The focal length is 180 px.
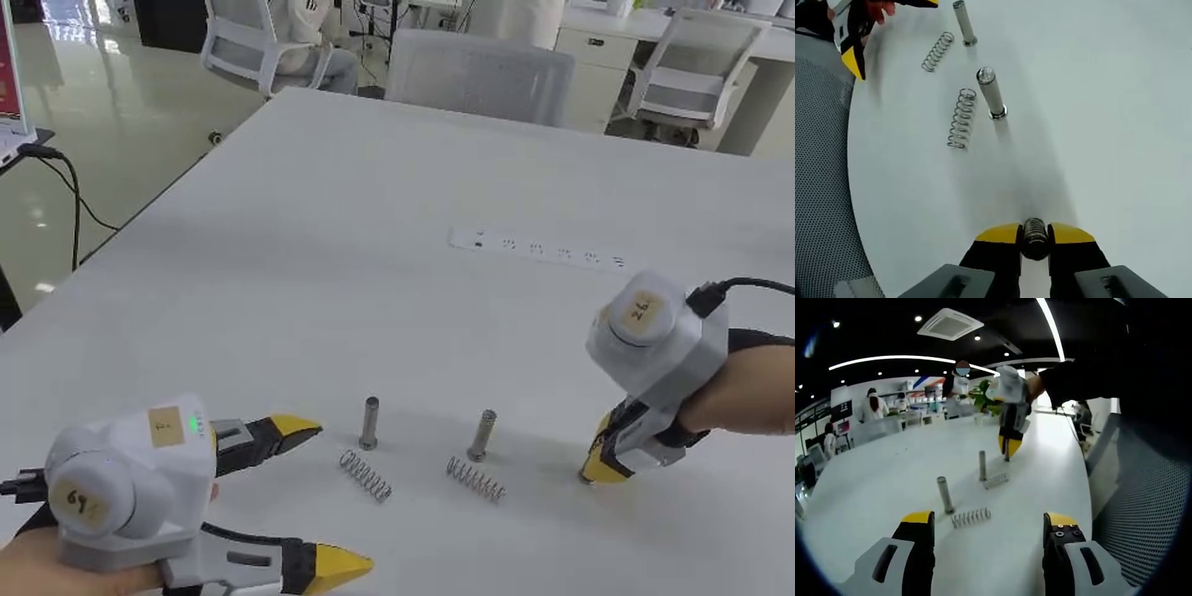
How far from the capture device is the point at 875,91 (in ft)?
0.66

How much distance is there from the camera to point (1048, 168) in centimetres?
14.1

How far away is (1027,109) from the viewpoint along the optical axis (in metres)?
0.16

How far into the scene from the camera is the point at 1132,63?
0.15 metres

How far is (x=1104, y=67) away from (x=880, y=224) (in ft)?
0.96

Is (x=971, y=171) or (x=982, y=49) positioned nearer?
(x=971, y=171)

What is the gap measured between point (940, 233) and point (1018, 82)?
0.15 meters

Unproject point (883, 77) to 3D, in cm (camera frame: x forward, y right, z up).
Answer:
(20.4, -15.5, 9.4)

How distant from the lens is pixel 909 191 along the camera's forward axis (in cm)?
15.8

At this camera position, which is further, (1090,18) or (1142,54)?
(1090,18)

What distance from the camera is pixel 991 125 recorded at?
0.16 meters

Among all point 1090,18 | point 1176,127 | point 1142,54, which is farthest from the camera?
point 1090,18

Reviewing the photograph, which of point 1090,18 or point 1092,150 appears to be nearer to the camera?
point 1092,150

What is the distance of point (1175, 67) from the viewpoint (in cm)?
13.7

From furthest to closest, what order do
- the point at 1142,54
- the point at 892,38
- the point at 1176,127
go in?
1. the point at 892,38
2. the point at 1142,54
3. the point at 1176,127

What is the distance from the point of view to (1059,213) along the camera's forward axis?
0.13 m

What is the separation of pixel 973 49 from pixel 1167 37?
30.8 centimetres

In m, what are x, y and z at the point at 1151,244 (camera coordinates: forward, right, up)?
(0.104, 0.141, -0.094)

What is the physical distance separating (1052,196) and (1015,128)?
6.4 cm

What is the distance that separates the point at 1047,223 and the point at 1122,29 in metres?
0.26

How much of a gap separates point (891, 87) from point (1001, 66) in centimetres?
13.9

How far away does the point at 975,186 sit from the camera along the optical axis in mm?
148

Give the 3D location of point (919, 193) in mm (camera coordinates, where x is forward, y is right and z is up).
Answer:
(156, -69, -40)
